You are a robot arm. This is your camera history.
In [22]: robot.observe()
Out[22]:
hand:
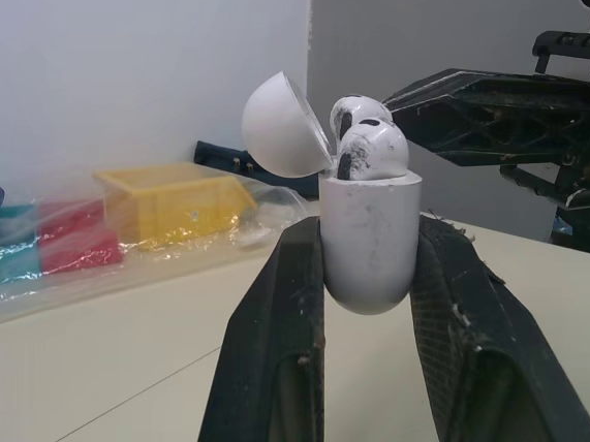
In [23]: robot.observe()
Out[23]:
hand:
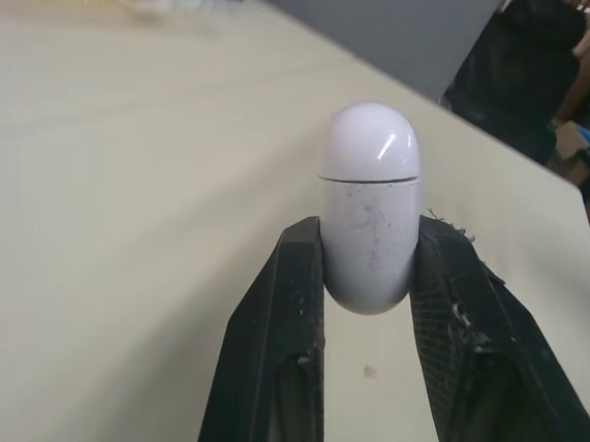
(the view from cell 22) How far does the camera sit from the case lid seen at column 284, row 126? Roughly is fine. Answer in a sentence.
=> It's about 8 cm away.
